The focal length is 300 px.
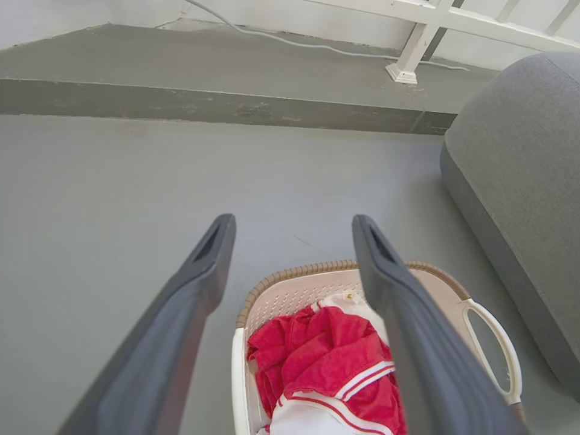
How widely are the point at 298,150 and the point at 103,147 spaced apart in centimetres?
37.9

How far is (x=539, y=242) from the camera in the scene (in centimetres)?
42.4

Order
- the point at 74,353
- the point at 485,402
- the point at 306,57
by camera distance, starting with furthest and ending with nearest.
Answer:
the point at 306,57
the point at 74,353
the point at 485,402

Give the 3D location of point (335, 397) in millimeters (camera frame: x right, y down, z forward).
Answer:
(49, 194, 319)

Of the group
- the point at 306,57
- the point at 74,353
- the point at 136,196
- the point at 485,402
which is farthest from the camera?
the point at 306,57

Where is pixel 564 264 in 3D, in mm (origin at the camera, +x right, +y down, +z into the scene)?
(376, 65, 394)

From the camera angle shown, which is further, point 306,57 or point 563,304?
point 306,57

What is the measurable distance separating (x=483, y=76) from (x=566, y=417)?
95.8 cm

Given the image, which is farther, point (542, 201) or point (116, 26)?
point (116, 26)

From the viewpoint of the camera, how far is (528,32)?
2.382 feet

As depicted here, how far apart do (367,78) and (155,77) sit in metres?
0.51

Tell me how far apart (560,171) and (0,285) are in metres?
0.77

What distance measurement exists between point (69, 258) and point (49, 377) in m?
0.15

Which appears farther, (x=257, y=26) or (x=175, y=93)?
(x=257, y=26)

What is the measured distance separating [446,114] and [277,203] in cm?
52.0

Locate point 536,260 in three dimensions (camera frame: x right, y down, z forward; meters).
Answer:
(0.365, 0.063, 0.431)

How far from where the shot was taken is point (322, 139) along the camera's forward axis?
67.6 centimetres

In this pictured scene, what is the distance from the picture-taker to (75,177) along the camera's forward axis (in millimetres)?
474

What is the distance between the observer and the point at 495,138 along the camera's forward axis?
483mm

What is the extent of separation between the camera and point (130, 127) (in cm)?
56.1

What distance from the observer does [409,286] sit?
2.98 inches

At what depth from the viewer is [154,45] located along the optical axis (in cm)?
61.4

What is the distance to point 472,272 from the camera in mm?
552
